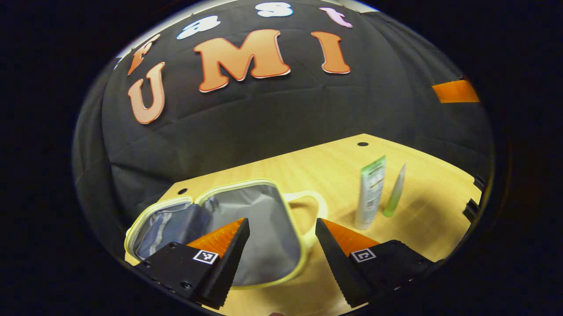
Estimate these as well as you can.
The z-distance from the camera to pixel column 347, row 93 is 54.4 cm.
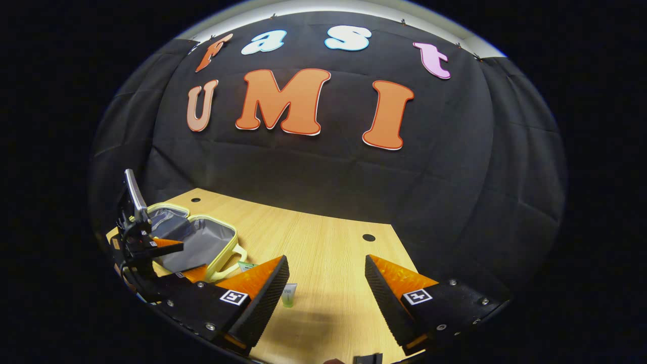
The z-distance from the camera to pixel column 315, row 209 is 69.3 cm.
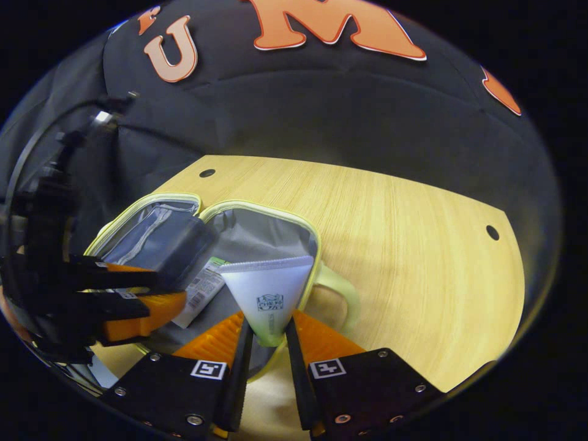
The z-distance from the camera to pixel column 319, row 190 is 43.5 cm.
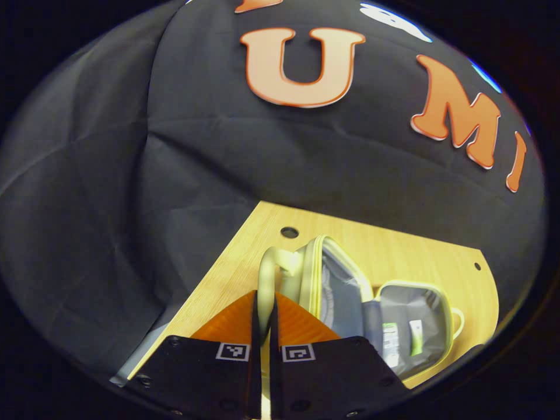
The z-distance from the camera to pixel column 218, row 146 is 51.2 cm.
